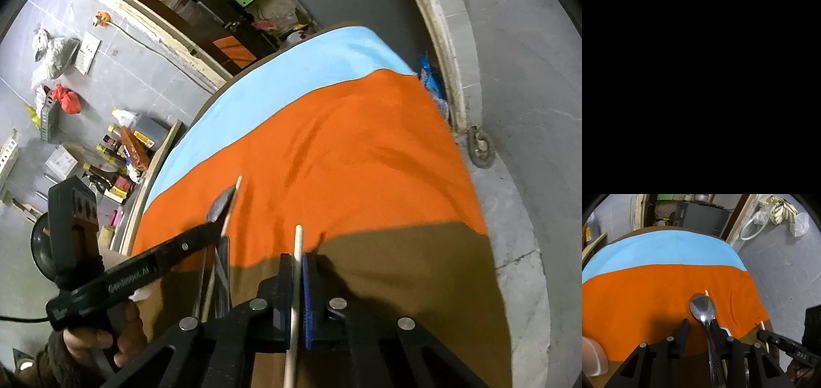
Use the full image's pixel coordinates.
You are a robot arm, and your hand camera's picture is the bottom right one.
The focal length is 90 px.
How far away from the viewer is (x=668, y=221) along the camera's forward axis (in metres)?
1.025

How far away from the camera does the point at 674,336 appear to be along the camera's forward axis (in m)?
0.084

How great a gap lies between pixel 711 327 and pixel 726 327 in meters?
0.035

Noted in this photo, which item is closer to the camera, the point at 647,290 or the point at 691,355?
the point at 691,355

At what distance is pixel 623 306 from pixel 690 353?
0.113 m

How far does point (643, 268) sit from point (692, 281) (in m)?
0.092

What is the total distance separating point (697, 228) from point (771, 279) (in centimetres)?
85.5

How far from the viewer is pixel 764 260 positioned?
523mm

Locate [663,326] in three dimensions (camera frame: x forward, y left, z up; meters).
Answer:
(0.107, 0.047, -0.037)

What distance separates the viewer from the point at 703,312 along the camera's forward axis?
0.124 meters

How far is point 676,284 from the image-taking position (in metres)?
0.143

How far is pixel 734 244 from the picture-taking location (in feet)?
2.182

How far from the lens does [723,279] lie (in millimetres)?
184

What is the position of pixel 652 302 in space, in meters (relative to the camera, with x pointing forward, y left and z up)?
(0.116, 0.067, -0.006)

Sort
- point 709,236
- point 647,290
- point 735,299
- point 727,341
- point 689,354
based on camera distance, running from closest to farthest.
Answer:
point 727,341, point 689,354, point 647,290, point 735,299, point 709,236

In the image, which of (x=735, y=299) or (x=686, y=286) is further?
(x=735, y=299)

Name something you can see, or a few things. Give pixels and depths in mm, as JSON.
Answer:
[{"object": "spoon", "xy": [702, 308], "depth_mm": 127}, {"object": "orange cloth", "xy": [641, 291], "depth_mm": 117}]

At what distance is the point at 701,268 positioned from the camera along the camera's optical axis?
178mm
